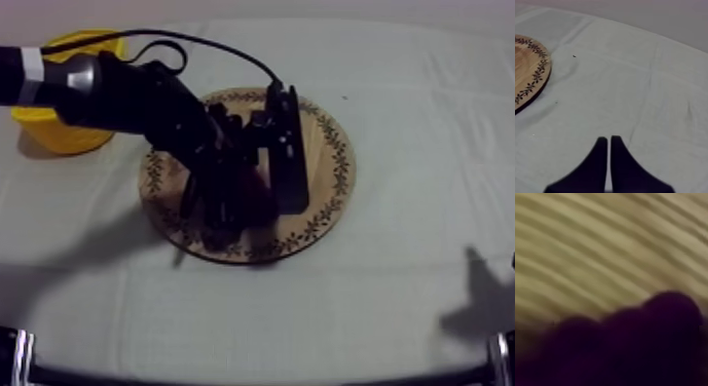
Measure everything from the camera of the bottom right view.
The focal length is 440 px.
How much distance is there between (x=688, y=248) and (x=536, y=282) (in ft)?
0.169

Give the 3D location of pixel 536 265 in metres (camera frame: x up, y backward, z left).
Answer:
(0.008, -0.142, 0.024)

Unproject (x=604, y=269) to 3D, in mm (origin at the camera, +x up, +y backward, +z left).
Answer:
(6, -142, 2)

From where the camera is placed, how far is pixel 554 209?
5.53 inches

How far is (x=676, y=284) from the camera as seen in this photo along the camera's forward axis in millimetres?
142

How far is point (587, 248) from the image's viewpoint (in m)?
0.142

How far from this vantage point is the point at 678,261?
0.143m

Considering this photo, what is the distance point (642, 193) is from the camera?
0.141m

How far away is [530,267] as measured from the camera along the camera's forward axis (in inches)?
5.58

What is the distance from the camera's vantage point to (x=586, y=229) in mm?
141

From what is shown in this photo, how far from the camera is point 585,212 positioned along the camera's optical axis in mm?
141

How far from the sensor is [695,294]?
143mm

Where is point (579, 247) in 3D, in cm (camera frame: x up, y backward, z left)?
(1.4, -14.2, 1.0)
